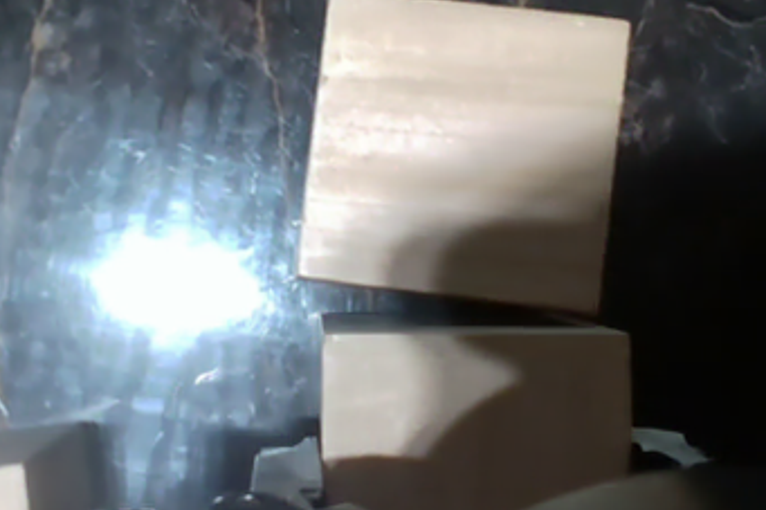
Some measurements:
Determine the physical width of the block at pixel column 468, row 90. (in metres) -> Something like 0.060 metres.
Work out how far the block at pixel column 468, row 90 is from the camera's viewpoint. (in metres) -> Maybe 0.203 metres.
